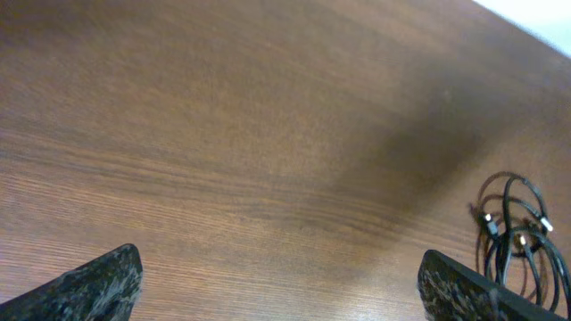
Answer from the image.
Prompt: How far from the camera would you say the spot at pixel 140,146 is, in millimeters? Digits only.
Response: 264

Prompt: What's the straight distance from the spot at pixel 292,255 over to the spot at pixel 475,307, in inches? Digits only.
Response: 9.5

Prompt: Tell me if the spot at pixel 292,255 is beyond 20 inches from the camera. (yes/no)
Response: no

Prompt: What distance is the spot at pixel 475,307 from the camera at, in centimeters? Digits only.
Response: 7.1

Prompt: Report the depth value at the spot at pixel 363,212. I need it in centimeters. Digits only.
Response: 34.0

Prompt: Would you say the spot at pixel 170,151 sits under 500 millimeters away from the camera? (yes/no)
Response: yes

